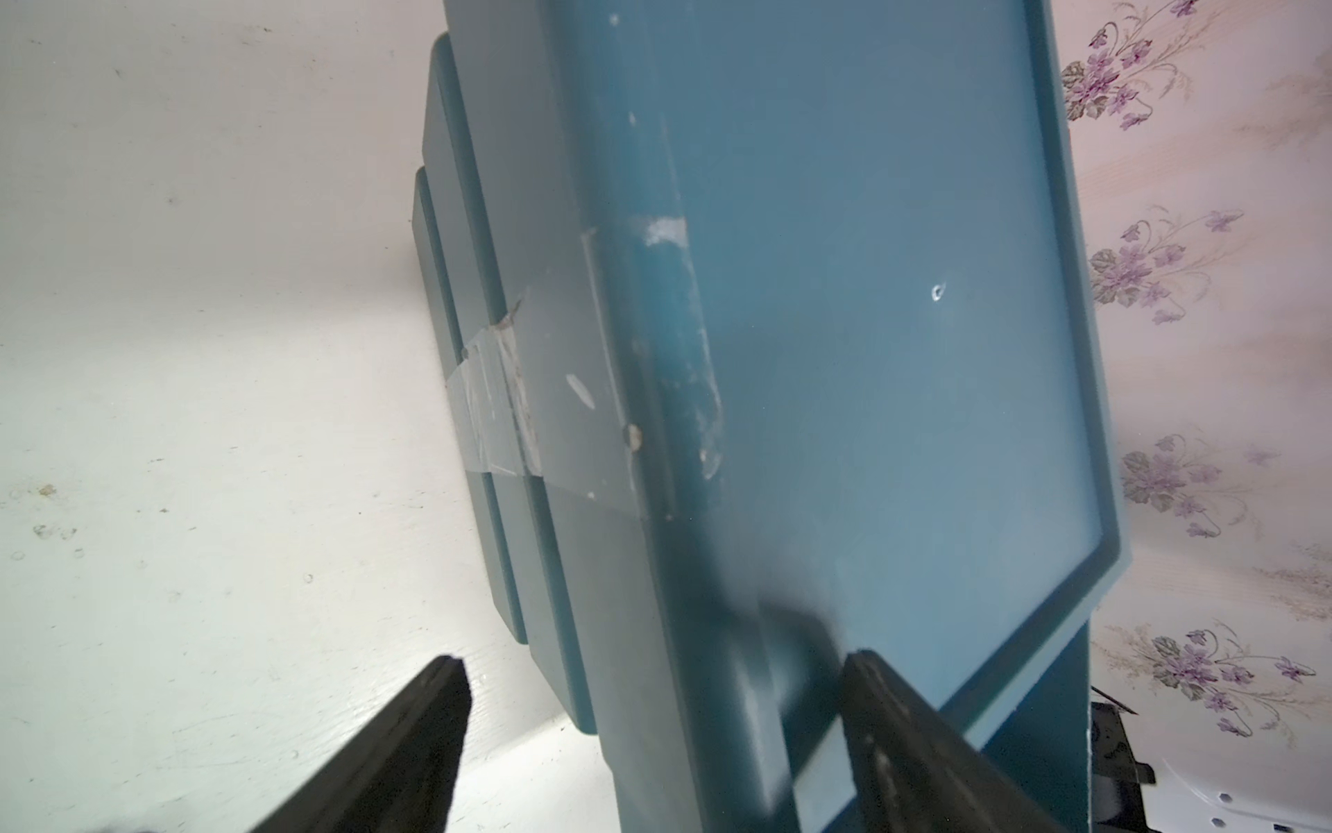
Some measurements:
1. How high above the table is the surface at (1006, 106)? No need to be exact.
It's 227 mm up.
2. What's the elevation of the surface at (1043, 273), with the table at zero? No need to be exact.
It's 226 mm up.
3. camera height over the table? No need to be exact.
The camera is at 294 mm.
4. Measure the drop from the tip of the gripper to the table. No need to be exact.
The tips are 209 mm up.
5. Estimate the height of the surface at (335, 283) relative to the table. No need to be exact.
Its height is 0 mm.
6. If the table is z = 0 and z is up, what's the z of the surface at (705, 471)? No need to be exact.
Its height is 230 mm.
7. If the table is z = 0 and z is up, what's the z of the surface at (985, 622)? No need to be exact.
Its height is 223 mm.
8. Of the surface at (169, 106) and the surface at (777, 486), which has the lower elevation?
The surface at (169, 106) is lower.
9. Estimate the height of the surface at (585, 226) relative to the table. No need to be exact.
Its height is 224 mm.
